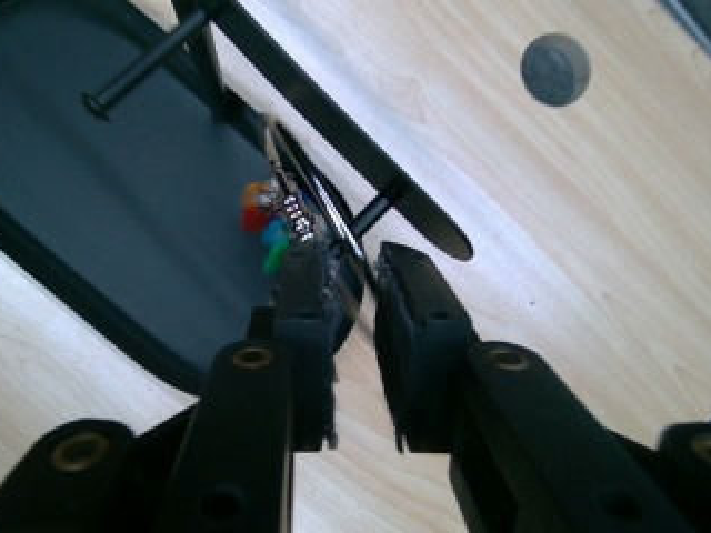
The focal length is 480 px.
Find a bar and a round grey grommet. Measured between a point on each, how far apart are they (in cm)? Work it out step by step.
Bar: pixel (332, 121), depth ≈ 12.4 cm
Round grey grommet: pixel (554, 69), depth ≈ 32.7 cm
Gap in the image plane ≈ 18.6 cm
Depth gap = 32.7 − 12.4 = 20.3 cm
Distance = √(gap in the image plane² + depth gap²) = √(18.6² + 20.3²) = 27.5 cm
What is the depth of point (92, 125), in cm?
30.1
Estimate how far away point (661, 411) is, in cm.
33.8
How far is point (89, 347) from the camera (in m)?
0.305
